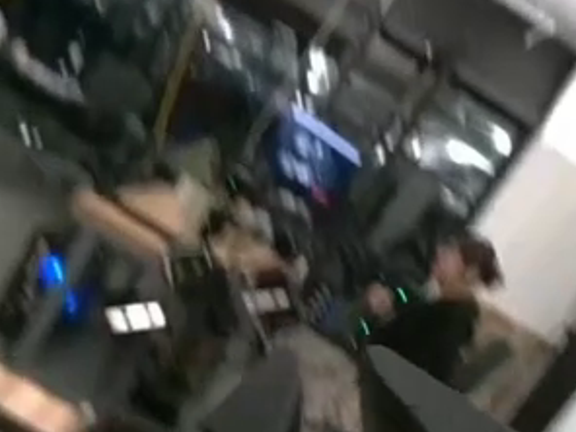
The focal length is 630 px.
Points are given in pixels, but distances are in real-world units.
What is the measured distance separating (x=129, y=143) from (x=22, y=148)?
27.69 inches

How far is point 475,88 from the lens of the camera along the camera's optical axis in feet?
12.48

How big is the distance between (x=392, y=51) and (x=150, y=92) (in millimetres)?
1469

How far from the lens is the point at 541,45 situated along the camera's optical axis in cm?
377.3

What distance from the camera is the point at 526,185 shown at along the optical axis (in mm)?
3682

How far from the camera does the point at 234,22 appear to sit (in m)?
3.87

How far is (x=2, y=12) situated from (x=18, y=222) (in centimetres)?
130.7

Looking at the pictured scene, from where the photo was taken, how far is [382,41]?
383.8cm

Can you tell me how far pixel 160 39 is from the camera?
3888 mm

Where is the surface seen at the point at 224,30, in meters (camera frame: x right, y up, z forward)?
(-0.383, 1.104, 3.866)

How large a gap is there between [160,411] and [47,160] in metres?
3.54

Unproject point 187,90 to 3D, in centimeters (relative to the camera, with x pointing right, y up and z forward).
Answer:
(-61.0, 75.2, 388.0)

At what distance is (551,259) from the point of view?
3648mm

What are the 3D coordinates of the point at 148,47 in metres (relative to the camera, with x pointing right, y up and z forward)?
(-0.846, 1.012, 3.892)

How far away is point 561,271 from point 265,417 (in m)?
3.91

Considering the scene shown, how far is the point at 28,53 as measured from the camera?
3.94 metres

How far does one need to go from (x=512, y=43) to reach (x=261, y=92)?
1498 millimetres

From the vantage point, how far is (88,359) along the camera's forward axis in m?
2.43
